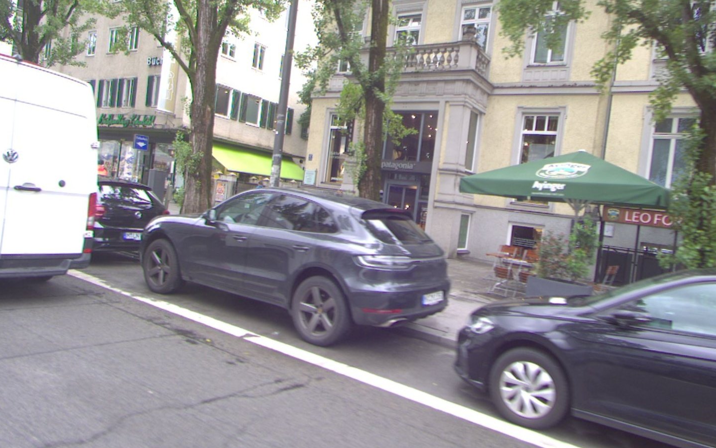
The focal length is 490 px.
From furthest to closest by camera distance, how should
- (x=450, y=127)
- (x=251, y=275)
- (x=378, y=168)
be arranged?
(x=450, y=127) > (x=378, y=168) > (x=251, y=275)

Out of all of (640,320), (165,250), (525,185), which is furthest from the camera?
(525,185)

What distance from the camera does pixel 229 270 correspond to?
20.2 feet

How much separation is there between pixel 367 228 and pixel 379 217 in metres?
0.36

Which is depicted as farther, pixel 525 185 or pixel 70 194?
pixel 525 185

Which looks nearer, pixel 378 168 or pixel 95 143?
pixel 95 143

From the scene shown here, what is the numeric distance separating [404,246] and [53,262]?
13.0 feet

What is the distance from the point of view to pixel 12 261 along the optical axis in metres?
5.54

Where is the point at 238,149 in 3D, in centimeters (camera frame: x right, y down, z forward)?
(-660, -398, 2808)

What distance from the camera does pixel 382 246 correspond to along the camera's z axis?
516cm

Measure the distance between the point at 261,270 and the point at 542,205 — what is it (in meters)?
11.5

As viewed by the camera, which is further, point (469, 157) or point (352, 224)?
point (469, 157)

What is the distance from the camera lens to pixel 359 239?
527 centimetres

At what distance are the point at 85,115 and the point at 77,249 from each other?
4.96 ft

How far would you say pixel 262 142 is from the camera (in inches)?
1203

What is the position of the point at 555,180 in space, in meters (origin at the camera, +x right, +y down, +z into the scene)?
(3.41, -0.72, 8.23)

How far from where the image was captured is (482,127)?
16.3 meters

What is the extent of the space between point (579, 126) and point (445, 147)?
4124 millimetres

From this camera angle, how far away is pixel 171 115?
87.4ft

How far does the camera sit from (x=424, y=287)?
211 inches

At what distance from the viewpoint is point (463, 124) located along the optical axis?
49.3 feet

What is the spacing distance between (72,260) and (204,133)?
9.36 m

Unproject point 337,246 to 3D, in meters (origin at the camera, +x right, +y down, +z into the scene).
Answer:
(-0.21, 0.23, 5.30)
